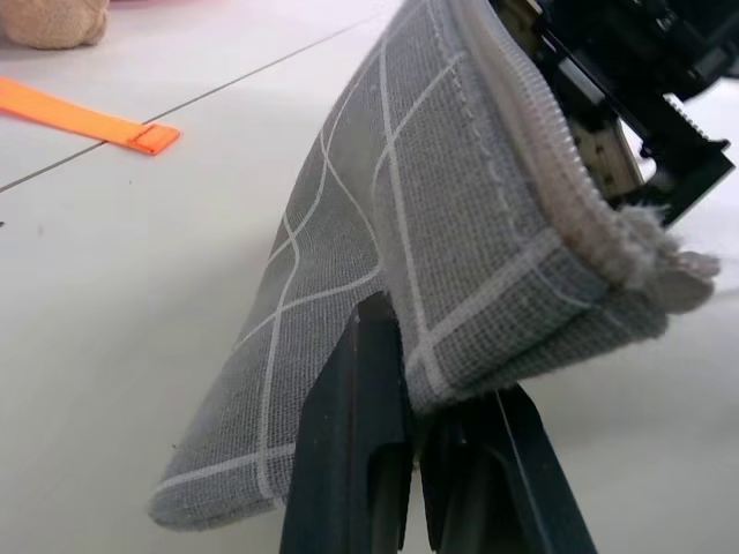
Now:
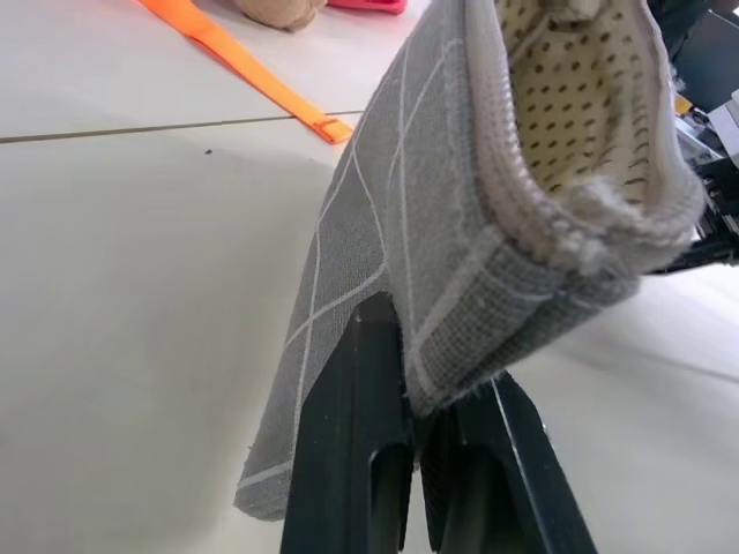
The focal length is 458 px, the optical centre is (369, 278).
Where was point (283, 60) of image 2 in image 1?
[83, 82]
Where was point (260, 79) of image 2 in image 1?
[57, 113]
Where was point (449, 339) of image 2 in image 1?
on the gripper
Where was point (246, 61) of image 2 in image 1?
[37, 99]
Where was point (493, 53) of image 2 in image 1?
moved
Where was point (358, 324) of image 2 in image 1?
on the gripper
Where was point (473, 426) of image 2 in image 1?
on the gripper
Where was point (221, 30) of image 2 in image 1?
out of view
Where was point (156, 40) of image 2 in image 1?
out of view
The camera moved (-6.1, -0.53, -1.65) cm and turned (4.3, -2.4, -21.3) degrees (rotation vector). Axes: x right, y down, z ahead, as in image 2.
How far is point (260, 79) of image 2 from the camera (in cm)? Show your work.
In image 1: (57, 113)
Lens distortion: small
With the camera's turn undone = (57, 113) rotated by (-4.3, 2.4, 21.3) degrees = (163, 61)
Shift in x = 163 - 260 = -97 px
Pixels from centre = 163 - 369 = -206 px
Depth = (focal length * move right - pixels from centre * move ahead) / shift = (458 * (-6.1) - (-206) * (-1.65)) / (-97) = (-2793.8 - 339.9) / (-97) = -3133.7 / (-97) = 32.3 cm
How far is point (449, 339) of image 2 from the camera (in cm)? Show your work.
In image 1: it moves with the camera, so can't triangulate
Depth ~ 5.8 cm
